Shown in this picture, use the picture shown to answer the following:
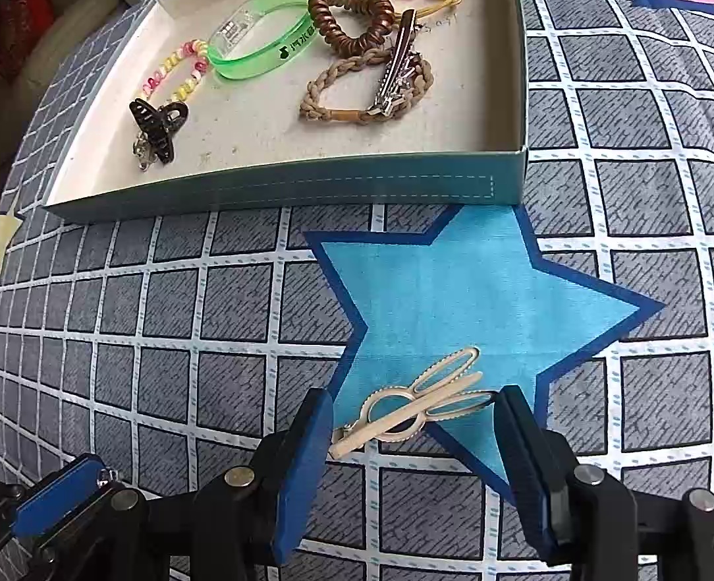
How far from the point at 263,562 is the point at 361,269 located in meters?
0.113

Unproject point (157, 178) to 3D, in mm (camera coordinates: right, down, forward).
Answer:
(-121, -66, 215)

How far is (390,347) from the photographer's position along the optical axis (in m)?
0.146

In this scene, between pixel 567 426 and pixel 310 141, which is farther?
pixel 310 141

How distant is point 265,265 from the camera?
17.4 cm

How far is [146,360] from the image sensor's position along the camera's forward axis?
0.186 meters

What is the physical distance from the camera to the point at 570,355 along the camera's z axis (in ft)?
0.405

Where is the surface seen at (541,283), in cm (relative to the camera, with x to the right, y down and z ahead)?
(6.5, -0.3, 13.3)

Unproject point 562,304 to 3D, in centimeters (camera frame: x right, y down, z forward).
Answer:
(7.1, 0.5, 12.9)

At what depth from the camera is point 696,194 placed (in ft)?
0.380

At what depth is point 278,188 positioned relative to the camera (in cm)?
15.8

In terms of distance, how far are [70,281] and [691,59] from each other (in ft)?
1.306

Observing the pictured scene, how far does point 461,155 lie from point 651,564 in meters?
0.162

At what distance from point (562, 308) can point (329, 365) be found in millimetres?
88

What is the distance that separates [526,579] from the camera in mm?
107

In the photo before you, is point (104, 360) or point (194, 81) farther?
point (194, 81)

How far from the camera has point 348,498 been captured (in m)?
0.137

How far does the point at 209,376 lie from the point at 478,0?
23.4 centimetres

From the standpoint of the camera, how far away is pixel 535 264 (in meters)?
0.135

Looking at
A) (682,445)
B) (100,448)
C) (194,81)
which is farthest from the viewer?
(194,81)

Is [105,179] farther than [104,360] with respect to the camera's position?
Yes

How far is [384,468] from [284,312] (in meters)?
0.073

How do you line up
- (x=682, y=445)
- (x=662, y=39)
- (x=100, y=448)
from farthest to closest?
1. (x=100, y=448)
2. (x=662, y=39)
3. (x=682, y=445)
